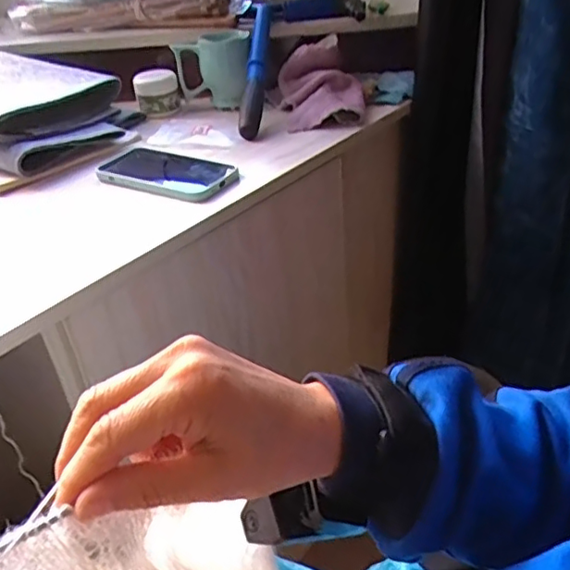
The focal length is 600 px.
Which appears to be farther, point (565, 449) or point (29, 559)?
point (565, 449)

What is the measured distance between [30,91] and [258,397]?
0.674 metres

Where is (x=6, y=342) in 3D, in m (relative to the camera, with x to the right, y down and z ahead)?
(-0.217, 0.045, 0.463)

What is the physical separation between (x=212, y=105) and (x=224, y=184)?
0.866 ft

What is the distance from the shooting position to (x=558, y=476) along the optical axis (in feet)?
1.026

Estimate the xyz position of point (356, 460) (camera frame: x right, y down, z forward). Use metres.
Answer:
(0.033, 0.081, 0.276)

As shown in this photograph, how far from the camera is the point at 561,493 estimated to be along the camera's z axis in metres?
0.311

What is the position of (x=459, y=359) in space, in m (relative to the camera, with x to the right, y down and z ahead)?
(0.317, 0.136, 1.084)

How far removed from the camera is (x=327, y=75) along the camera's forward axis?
31.27 inches

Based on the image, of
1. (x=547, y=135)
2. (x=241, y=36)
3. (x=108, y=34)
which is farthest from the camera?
(x=108, y=34)

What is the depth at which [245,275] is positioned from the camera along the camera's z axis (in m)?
0.683

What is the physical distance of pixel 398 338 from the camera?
3.491 ft

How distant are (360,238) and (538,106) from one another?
31.1cm

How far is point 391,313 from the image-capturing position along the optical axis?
1.044 metres

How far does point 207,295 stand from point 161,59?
461mm

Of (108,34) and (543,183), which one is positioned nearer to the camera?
(543,183)

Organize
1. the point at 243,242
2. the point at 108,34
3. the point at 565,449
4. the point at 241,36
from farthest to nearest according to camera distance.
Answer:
the point at 108,34 > the point at 241,36 > the point at 243,242 > the point at 565,449

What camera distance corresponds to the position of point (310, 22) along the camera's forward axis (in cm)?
82.6

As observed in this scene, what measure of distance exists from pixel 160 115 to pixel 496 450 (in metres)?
0.702

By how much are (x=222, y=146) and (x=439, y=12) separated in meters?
0.315

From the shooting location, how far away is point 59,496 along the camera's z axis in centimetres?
23.0

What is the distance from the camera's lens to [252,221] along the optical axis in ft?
2.163

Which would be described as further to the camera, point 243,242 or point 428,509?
point 243,242
